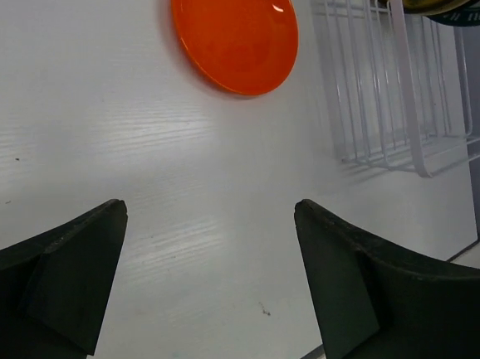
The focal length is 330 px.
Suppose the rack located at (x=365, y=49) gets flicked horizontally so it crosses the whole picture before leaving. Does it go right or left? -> left
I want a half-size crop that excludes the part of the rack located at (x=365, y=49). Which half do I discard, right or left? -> right
